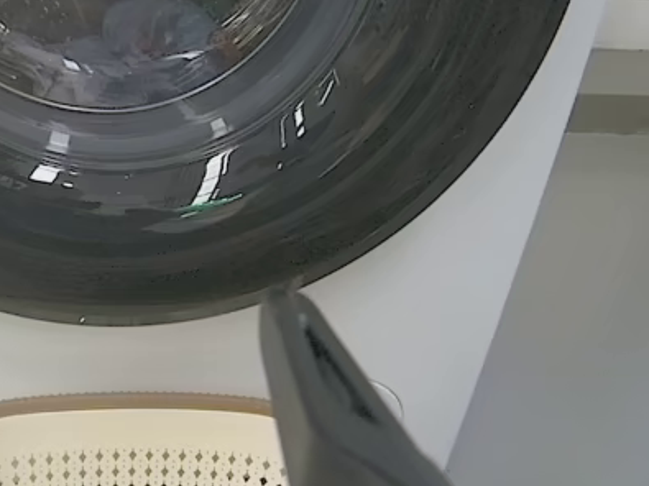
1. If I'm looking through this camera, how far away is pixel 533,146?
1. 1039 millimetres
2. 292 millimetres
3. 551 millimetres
3
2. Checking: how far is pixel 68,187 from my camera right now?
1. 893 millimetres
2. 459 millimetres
2
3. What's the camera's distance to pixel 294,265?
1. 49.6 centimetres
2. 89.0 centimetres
1
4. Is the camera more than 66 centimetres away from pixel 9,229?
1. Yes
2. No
2
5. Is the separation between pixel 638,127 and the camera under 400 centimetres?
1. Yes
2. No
1
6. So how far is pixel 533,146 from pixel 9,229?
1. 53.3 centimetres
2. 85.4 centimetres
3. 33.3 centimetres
3
